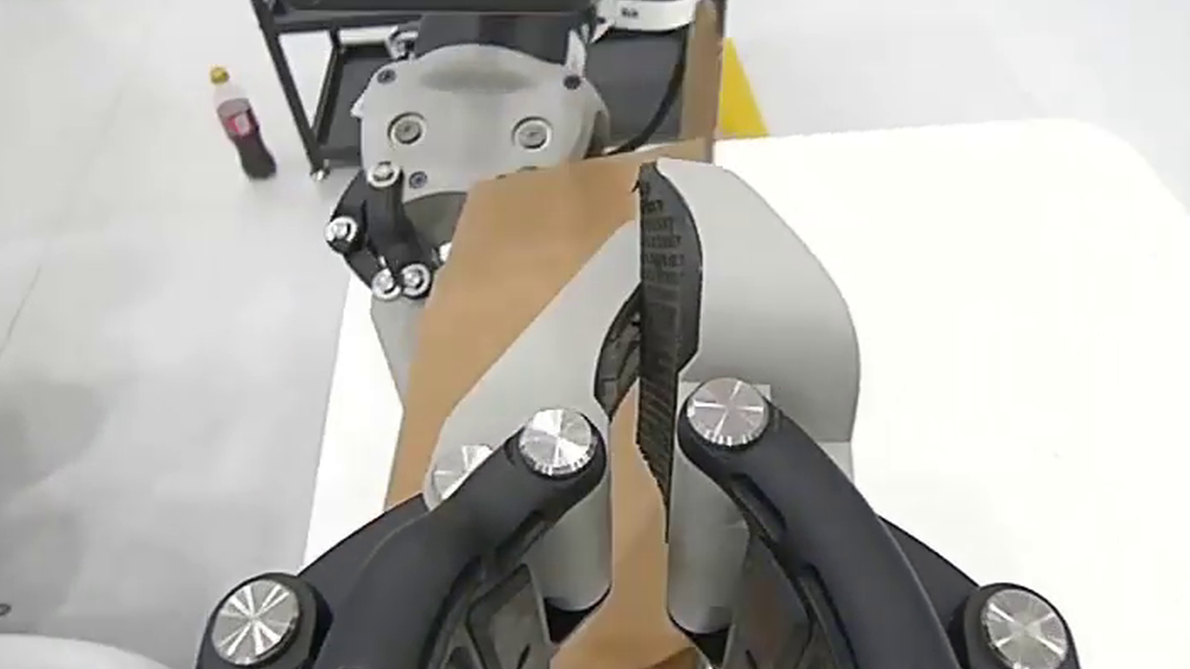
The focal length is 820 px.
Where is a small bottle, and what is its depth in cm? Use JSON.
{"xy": [237, 117], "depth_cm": 154.3}
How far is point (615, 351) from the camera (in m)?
0.11
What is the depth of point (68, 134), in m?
1.72
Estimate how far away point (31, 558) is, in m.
1.10
